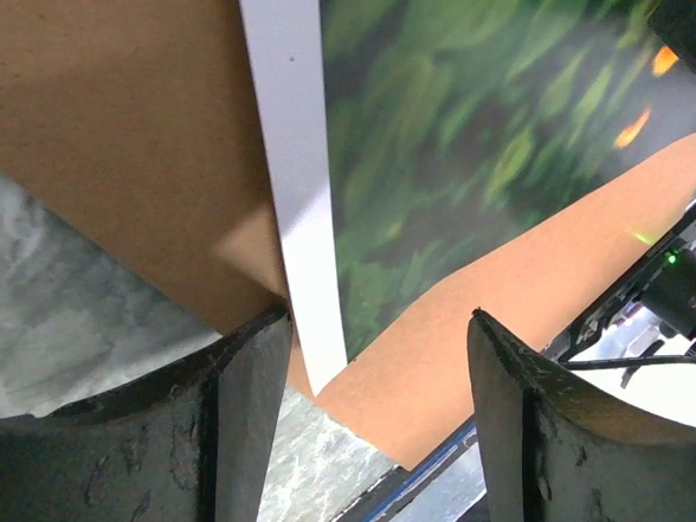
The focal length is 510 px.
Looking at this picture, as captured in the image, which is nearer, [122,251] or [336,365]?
[122,251]

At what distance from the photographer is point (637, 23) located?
0.550ft

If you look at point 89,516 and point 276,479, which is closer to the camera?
point 89,516

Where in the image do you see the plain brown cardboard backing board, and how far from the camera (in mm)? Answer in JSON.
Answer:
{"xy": [75, 111], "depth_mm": 86}

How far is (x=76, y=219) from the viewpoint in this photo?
9.8 centimetres

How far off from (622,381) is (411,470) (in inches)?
25.19

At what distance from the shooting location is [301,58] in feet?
0.33

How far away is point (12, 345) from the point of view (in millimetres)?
110

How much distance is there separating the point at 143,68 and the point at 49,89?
1.4 centimetres

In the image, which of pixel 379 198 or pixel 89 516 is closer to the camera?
pixel 89 516

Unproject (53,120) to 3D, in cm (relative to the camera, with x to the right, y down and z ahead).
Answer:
(-4.6, -2.2, 8.5)

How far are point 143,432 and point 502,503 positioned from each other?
0.07m

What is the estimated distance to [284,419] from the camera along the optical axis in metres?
0.20

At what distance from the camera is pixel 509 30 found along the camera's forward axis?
0.13 metres

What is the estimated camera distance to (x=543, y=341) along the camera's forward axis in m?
0.38

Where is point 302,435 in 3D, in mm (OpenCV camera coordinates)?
(-19, 76, 225)

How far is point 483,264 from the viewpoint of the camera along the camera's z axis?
0.721ft

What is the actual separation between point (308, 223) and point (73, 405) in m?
0.07
